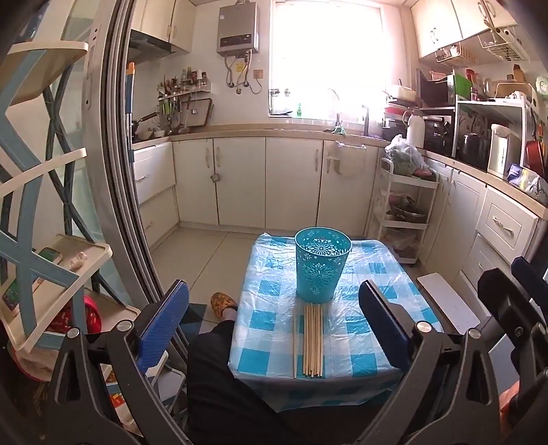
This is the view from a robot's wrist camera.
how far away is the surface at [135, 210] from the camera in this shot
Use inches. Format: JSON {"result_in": 15.2}
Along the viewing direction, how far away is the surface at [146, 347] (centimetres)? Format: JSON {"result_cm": 6.3}
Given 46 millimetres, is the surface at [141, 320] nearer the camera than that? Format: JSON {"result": false}
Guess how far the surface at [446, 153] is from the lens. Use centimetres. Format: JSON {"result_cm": 100.3}
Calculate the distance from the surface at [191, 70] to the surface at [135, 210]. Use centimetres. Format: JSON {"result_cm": 184.8}
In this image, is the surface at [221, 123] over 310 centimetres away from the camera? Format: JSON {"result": false}
